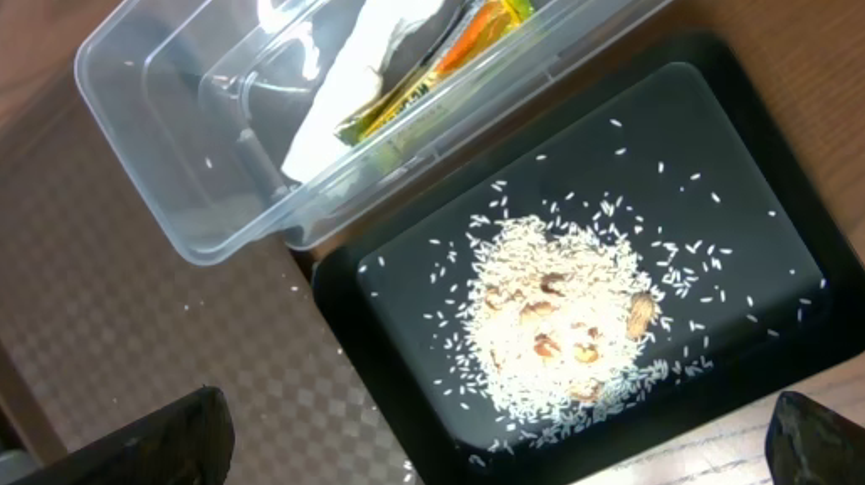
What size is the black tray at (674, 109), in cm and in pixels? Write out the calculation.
True size ≈ 28.2 cm
Opposite edges: (390, 423), (800, 172)
Size in pixels = √((800 − 390)² + (423 − 172)²) = 481 px
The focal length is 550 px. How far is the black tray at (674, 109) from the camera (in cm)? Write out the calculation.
Depth = focal length × true size / size in pixels = 550 × 28.2 / 481 = 32.2 cm
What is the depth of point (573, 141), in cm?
32.1
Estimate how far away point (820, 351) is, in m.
0.294
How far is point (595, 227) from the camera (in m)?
0.324
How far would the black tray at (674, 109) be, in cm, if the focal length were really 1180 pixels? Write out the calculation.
Depth = focal length × true size / size in pixels = 1180 × 28.2 / 481 = 69.2 cm
